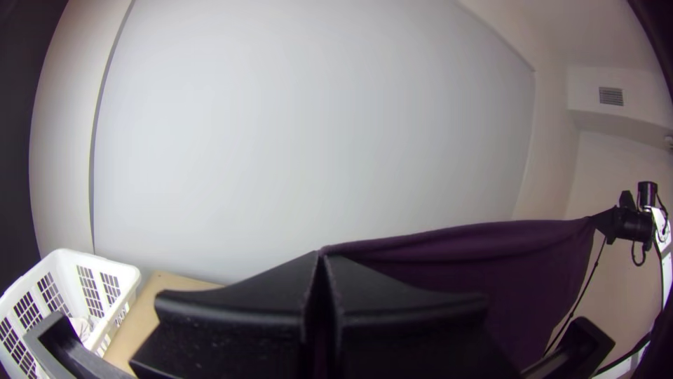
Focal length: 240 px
Question: Is distance camera to the spot at (487, 166) smaller than 40 cm? Reply YES or NO.
Answer: NO

Question: Is the camera more than 40 cm away from the spot at (416, 146)? Reply YES or NO.
Answer: YES

Question: Roughly how far is the spot at (270, 135) from the spot at (416, 146) in the actual scene? Use centimetres. Just the number.
Answer: 47.3

Question: what is distance of the spot at (423, 24) to the camera
Use centimetres. Just the number.
Answer: 66.6

Question: Let me know the depth of the spot at (164, 257). Use centimetres. Just the number.
Answer: 69.2

